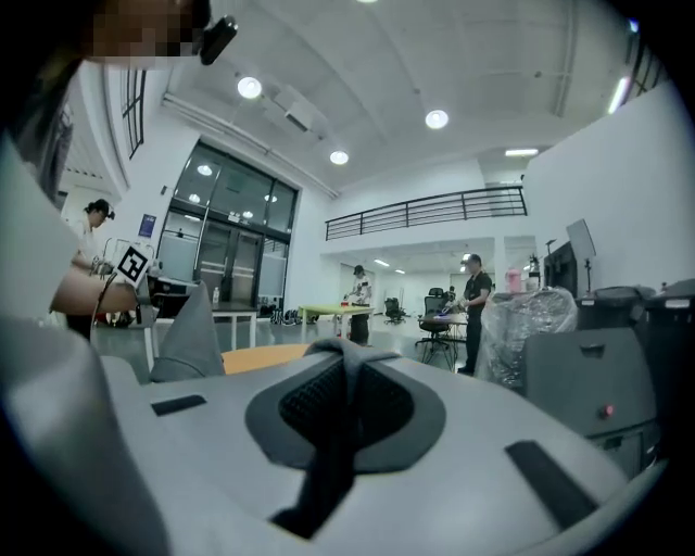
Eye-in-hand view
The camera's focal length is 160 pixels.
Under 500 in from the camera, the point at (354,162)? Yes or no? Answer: yes
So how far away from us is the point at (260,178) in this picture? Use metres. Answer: That's 4.353 m.
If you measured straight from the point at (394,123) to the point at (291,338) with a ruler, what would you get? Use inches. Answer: Best guess: 251.2 in.
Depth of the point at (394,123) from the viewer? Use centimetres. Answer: Close to 379.5 cm.
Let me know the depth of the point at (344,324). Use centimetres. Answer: It's 237.5 cm away.
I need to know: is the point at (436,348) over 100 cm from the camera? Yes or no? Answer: yes
